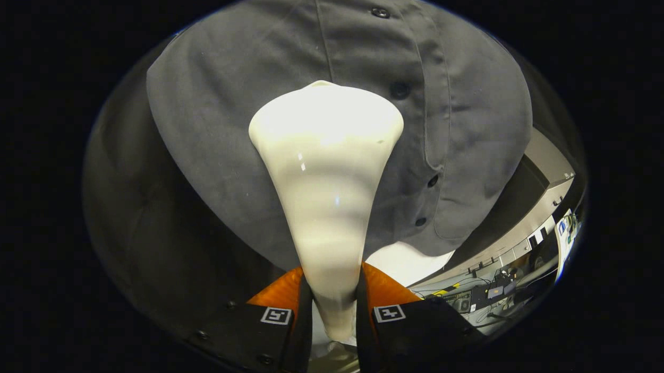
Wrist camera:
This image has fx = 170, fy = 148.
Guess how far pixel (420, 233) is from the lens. Approx. 23.7 centimetres.
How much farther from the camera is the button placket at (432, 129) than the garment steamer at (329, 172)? Approx. 2.7 centimetres.
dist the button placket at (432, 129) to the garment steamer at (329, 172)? Approx. 11.7 centimetres.
